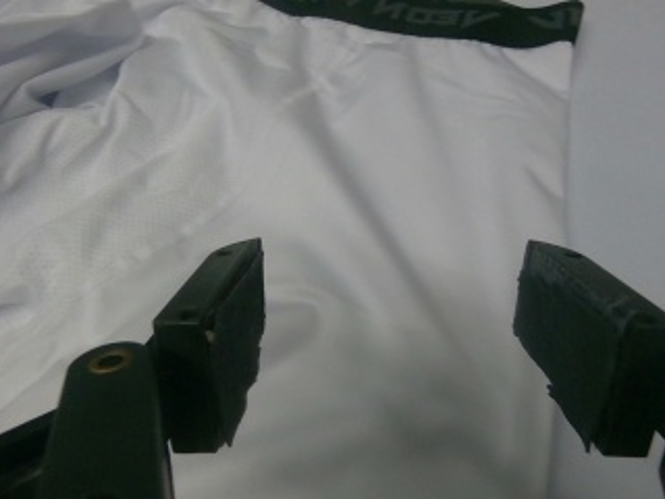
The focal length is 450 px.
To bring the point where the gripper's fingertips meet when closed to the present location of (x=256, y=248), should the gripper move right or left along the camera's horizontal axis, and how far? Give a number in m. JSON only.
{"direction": "left", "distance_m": 0.028}

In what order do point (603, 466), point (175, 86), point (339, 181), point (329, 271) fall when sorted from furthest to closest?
point (175, 86) → point (339, 181) → point (329, 271) → point (603, 466)

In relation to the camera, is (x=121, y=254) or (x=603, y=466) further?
(x=121, y=254)

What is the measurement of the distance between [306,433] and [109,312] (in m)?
0.09

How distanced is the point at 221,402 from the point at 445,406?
9.5 cm

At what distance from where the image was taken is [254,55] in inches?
9.89

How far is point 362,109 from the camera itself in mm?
220

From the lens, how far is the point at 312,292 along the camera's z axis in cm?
17.1

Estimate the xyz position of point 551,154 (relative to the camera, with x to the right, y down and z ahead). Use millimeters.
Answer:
(95, -41, 193)

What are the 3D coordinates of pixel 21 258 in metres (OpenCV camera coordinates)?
(-0.131, 0.004, 0.193)

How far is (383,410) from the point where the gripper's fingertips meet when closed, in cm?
5.7

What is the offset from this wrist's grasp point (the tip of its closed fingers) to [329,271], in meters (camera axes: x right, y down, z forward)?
(-0.013, 0.002, 0.062)

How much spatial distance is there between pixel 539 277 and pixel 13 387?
0.18 metres

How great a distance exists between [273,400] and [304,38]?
0.656ft

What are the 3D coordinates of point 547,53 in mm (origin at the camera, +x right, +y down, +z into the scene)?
(111, -102, 229)

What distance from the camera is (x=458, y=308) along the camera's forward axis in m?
0.16

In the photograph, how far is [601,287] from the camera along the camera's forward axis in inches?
2.92

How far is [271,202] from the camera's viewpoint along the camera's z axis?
0.640 feet

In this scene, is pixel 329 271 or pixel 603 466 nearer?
pixel 603 466

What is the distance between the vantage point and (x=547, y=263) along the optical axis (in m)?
0.09

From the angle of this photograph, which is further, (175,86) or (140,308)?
(175,86)

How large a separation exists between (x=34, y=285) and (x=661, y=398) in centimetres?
20.8

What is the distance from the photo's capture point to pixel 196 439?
0.07m

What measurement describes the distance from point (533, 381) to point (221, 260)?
111 mm

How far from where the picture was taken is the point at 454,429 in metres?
0.14

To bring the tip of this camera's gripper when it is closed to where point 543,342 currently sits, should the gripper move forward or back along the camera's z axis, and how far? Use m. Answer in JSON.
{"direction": "back", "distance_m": 0.025}

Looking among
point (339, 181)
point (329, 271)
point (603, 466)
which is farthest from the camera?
point (339, 181)
